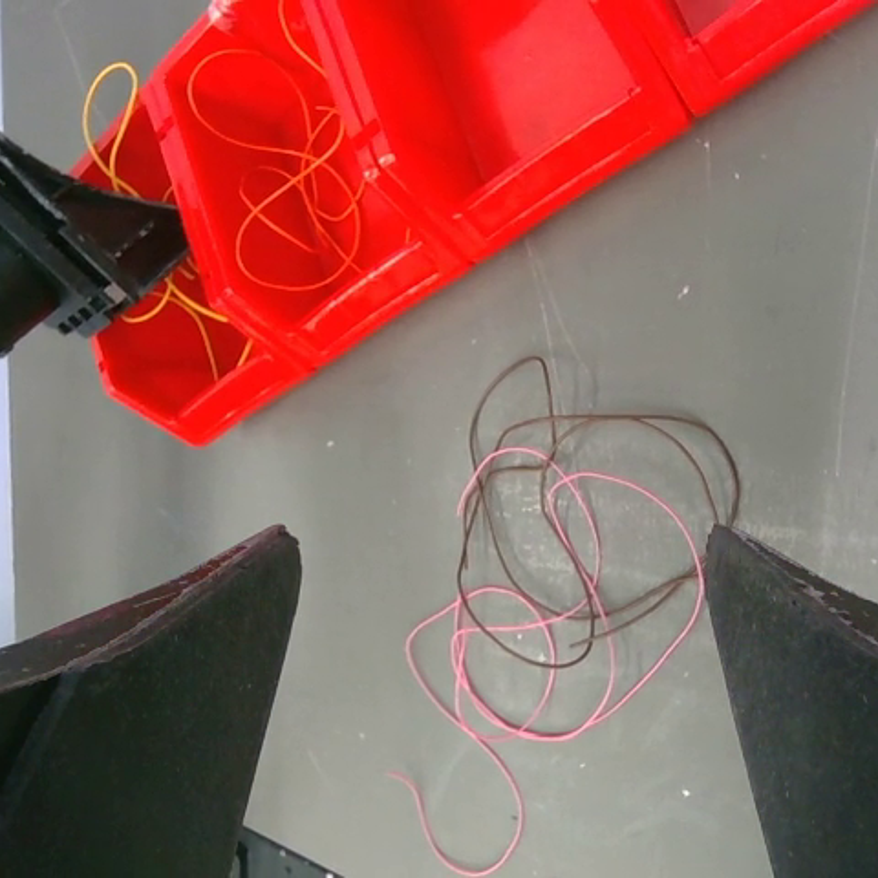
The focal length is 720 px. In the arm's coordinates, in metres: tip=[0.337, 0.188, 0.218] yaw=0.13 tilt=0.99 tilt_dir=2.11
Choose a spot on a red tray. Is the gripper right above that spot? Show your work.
Red tray: at (489, 110)
Going straight down, the gripper lands at: (738, 491)
Error right in the image ~ -0.128 m
Error up in the image ~ 0.195 m
Image right, in the arm's axes = (cos(yaw), sin(yaw)) = (cos(0.13), sin(0.13)) = (0.992, 0.130)
Image up, in the arm's axes = (-sin(yaw), cos(yaw)) = (-0.130, 0.992)
Move = error right * image right + error up * image up = -0.128 * (0.992, 0.130) + 0.195 * (-0.130, 0.992) = (-0.152, 0.177) m
Goal = tip + move = (0.337, 0.188) + (-0.152, 0.177) = (0.185, 0.365) m
Length of the move = sqrt((-0.152)**2 + 0.177**2) = 0.233 m
Lined up (within 0.02 m)? 0.233 >= 0.02, so no
